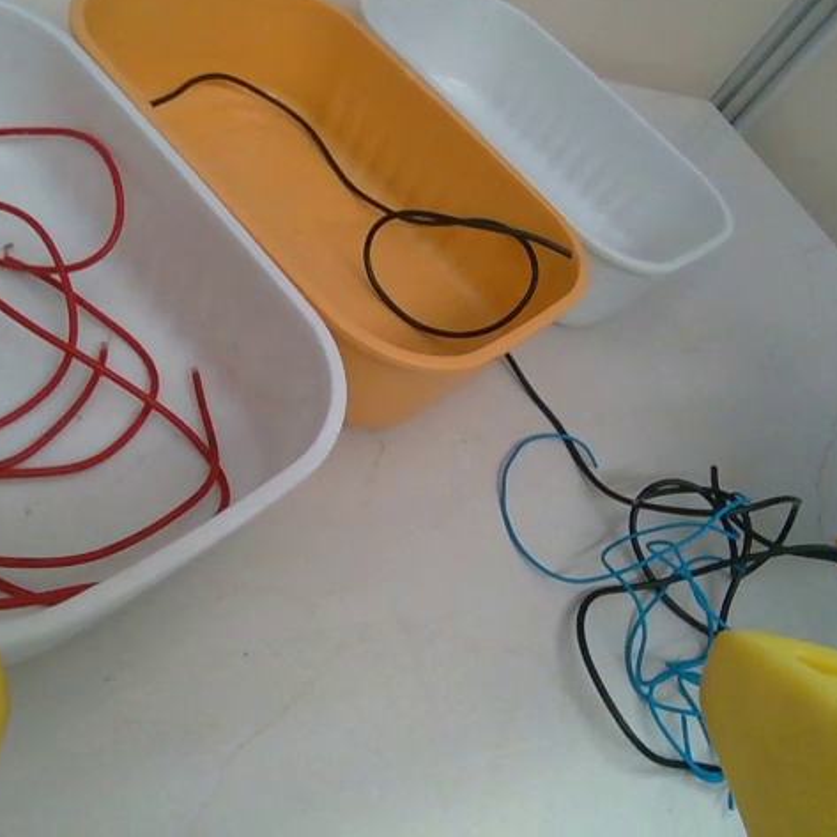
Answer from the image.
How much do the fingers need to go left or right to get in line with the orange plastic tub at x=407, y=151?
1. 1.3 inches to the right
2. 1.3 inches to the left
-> 1
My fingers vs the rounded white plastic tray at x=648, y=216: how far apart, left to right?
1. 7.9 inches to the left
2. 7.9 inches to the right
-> 2
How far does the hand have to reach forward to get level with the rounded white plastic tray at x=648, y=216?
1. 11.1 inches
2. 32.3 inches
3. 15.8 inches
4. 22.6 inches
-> 3
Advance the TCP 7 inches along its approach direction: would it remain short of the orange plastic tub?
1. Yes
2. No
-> 1
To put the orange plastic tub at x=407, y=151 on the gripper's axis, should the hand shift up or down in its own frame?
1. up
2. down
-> 1
